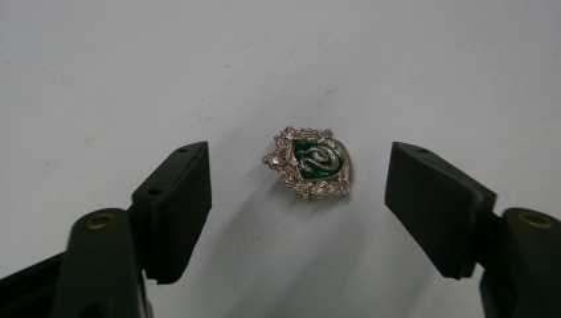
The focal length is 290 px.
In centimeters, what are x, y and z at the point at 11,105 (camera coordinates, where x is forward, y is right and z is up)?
(15.1, -14.3, 2.9)

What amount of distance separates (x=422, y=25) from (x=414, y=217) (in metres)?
0.12

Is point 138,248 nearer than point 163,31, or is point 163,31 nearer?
point 138,248

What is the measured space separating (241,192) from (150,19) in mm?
128

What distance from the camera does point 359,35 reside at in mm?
160

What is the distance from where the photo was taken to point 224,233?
11.9 cm

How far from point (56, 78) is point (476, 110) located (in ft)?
0.72

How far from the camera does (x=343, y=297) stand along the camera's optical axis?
10.7 centimetres

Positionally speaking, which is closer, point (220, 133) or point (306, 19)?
point (220, 133)

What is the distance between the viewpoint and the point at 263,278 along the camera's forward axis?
0.364 ft

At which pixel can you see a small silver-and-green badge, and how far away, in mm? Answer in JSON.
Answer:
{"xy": [311, 162], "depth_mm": 120}

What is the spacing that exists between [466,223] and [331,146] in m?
0.06

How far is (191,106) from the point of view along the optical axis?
0.15 m

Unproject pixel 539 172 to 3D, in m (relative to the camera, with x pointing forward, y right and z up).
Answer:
(0.122, 0.111, -0.006)

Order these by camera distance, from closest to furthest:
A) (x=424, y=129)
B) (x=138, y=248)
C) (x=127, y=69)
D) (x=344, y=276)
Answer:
(x=138, y=248) → (x=344, y=276) → (x=424, y=129) → (x=127, y=69)

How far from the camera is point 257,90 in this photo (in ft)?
0.49

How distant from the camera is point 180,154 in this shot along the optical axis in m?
0.09

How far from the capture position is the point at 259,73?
0.15 metres
